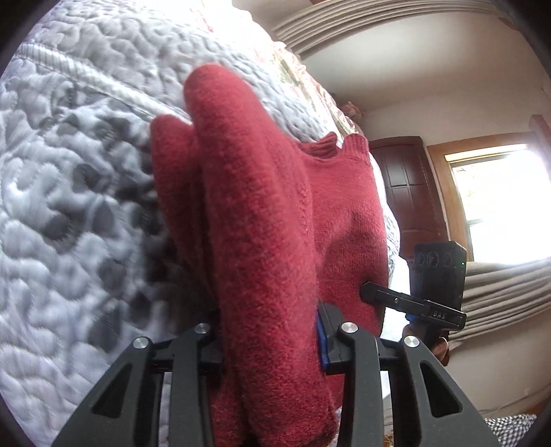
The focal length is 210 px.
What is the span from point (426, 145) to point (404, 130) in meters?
0.246

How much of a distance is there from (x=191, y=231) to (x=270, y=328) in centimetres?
6.6

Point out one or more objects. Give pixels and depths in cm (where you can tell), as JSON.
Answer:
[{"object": "red sweater", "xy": [261, 213], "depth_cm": 7.2}, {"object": "quilted bedspread", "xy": [69, 206]}]

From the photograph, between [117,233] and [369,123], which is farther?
[369,123]

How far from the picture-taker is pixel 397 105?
1519 millimetres

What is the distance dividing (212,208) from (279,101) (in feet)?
0.719

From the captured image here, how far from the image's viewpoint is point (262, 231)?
0.071 metres

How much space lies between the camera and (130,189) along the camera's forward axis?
107 millimetres

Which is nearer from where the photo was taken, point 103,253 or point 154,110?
point 103,253

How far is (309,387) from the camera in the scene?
63 mm

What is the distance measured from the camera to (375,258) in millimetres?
151

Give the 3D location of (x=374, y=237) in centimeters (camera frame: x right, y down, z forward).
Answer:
(7.7, 0.3, 15.2)

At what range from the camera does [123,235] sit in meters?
0.101

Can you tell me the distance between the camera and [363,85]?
1404 millimetres

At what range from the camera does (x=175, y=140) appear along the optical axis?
102mm

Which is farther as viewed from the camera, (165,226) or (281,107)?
(281,107)

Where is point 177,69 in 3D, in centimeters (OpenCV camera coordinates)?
(-8.9, -15.0, 13.2)

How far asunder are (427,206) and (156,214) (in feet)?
5.392
